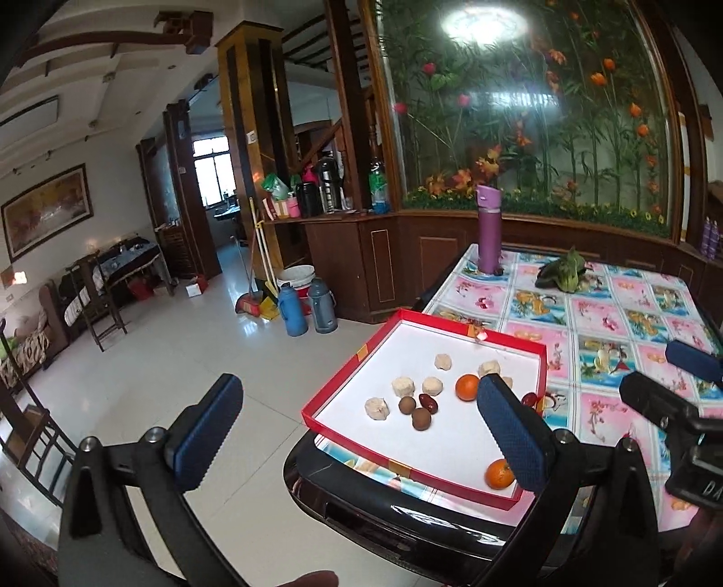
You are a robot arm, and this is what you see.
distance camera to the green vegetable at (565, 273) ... 18.9 inches
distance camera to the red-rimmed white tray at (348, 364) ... 14.2 inches
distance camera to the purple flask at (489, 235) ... 23.5 inches
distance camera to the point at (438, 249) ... 59.4 inches
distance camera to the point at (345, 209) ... 68.7 inches
